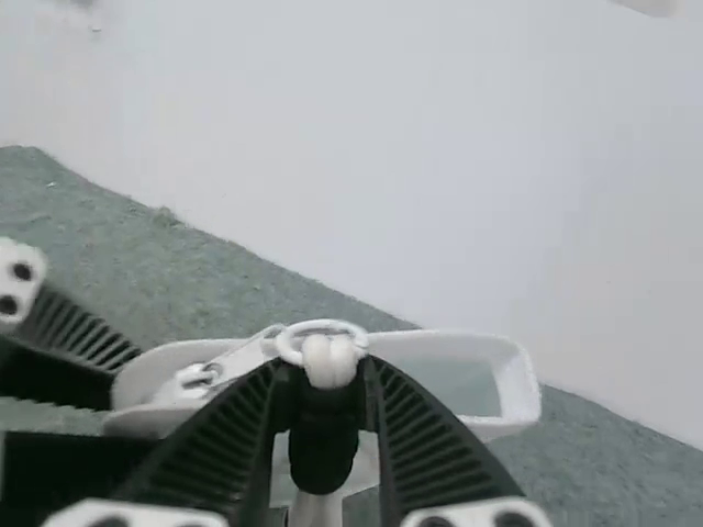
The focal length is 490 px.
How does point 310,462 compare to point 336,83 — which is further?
point 336,83

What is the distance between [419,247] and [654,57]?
256 mm

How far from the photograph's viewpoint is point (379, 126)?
1.591 feet

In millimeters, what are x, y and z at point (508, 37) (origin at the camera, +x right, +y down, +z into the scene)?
(127, -195, 428)

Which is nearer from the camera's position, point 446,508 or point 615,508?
point 446,508

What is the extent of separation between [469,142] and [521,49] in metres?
0.09

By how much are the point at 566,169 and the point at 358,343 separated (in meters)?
0.37

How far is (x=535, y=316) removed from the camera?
0.48 metres

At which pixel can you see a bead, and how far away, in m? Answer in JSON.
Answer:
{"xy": [320, 349], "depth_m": 0.124}

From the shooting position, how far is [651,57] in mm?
400

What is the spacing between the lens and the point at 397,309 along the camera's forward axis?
0.54m

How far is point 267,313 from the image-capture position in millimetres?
472

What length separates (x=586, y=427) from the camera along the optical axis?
1.355 ft

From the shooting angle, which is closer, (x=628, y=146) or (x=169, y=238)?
(x=628, y=146)

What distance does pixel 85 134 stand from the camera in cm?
61.8

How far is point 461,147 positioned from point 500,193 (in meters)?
0.06

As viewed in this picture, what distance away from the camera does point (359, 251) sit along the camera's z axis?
0.53 metres

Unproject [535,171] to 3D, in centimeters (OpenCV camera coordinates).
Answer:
(15.8, -8.4, 44.8)
